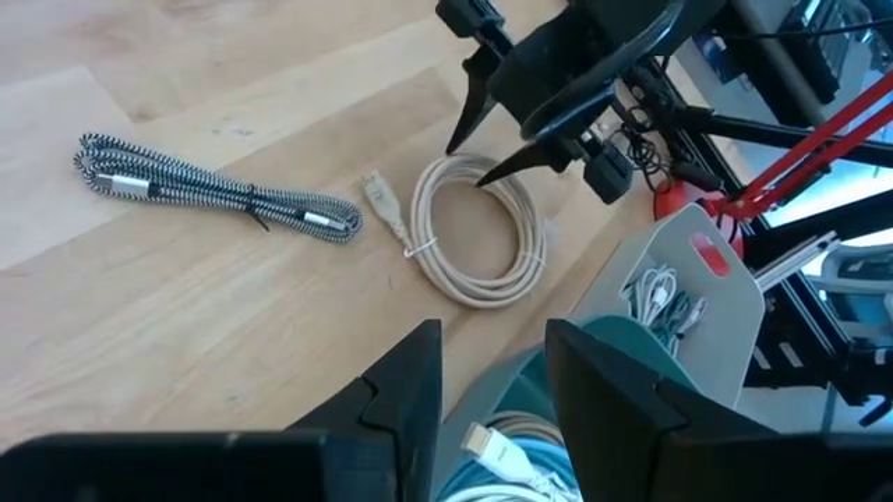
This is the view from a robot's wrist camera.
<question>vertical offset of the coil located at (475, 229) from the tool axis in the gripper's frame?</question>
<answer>59 millimeters down</answer>
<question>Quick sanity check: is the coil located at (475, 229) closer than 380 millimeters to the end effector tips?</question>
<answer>yes</answer>
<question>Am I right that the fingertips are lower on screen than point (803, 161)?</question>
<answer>yes</answer>
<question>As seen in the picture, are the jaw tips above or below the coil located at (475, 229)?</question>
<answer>below</answer>
